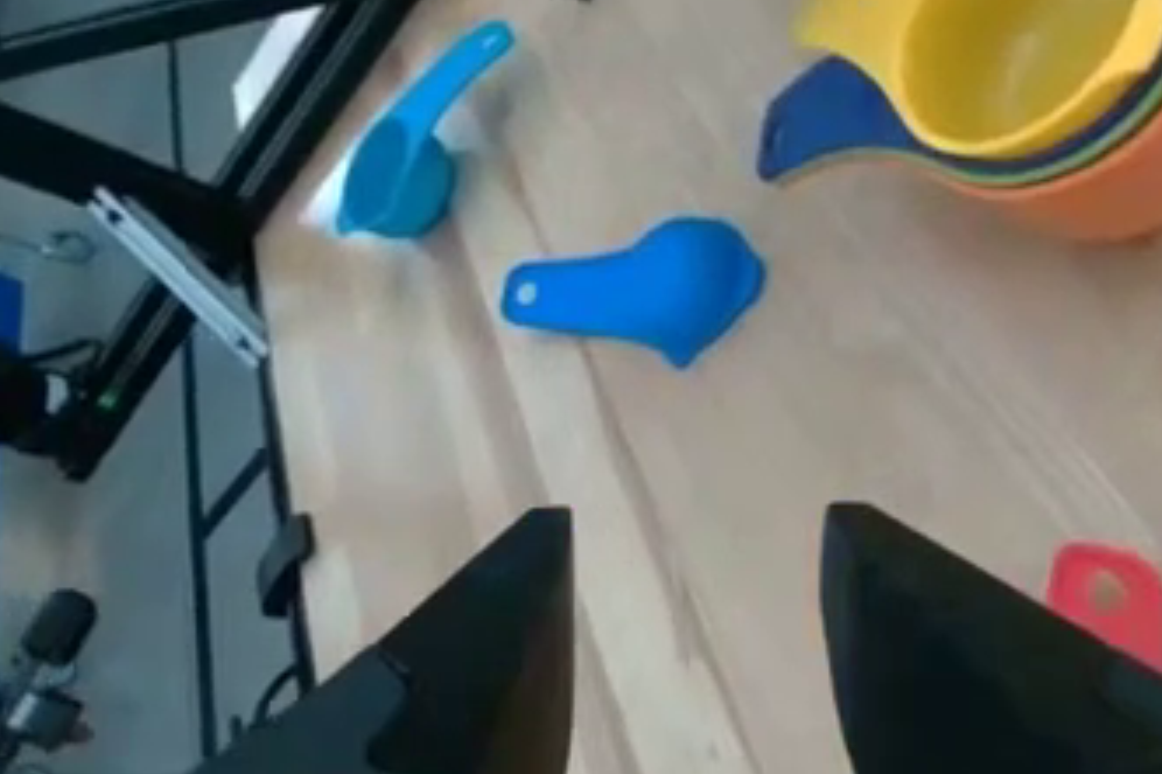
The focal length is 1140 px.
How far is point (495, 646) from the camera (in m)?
0.074
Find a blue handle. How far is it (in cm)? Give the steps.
Location: (474, 54)
Opposite edges: (404, 125), (506, 23)
Apparent size = √((506 - 404)² + (125 - 23)²) = 144 px
Physical size ≈ 7.3 cm
Depth = focal length · physical size / apparent size = 1140 · 7.3 / 144 = 57.8 cm
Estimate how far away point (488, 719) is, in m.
0.065
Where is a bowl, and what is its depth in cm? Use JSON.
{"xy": [1002, 19], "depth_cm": 30.6}
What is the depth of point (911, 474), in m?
0.345
